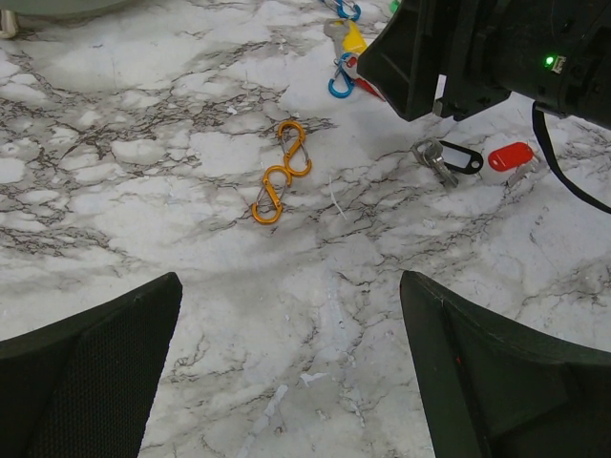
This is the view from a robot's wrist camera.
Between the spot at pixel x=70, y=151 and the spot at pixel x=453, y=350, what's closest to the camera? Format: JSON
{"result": "spot at pixel x=453, y=350"}

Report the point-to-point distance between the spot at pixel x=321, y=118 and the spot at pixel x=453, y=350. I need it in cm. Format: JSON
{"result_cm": 27.0}

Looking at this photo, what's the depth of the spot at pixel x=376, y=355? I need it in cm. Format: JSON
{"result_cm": 27.3}

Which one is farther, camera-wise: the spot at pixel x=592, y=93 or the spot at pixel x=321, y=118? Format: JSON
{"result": "spot at pixel x=321, y=118"}

